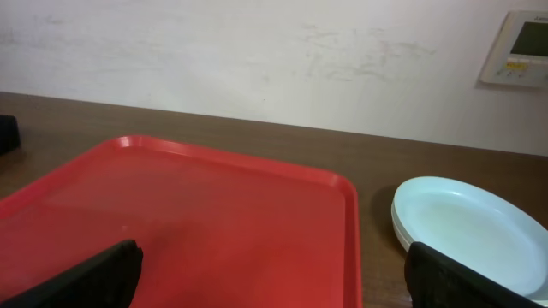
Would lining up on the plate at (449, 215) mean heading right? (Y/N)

Y

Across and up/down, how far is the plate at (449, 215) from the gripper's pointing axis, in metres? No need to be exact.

right 0.24 and down 0.16

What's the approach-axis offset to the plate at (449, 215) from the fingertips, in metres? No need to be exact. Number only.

0.23

